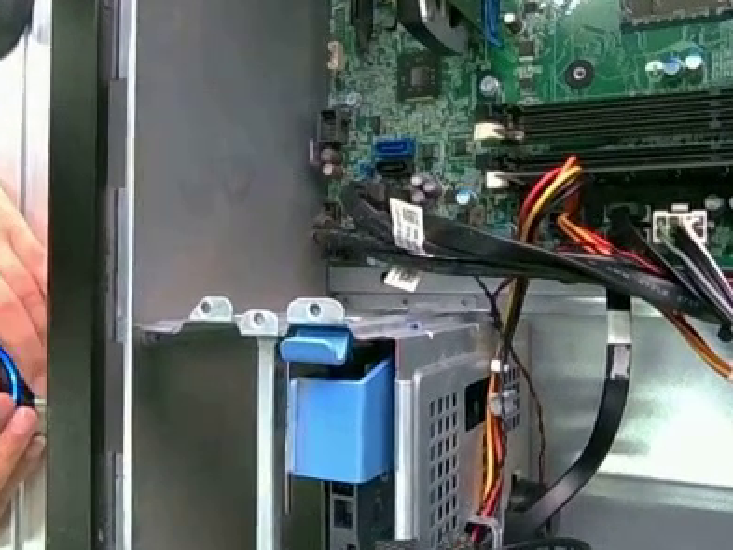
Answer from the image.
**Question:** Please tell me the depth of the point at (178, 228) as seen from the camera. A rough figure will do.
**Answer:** approx. 25 cm

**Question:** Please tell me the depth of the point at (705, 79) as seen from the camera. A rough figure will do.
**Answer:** approx. 28 cm

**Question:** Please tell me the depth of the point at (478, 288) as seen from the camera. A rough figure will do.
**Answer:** approx. 28 cm

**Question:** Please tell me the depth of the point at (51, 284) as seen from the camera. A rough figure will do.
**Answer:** approx. 22 cm

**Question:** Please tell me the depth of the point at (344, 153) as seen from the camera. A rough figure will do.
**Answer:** approx. 35 cm

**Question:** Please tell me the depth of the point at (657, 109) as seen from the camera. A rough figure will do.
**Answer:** approx. 29 cm

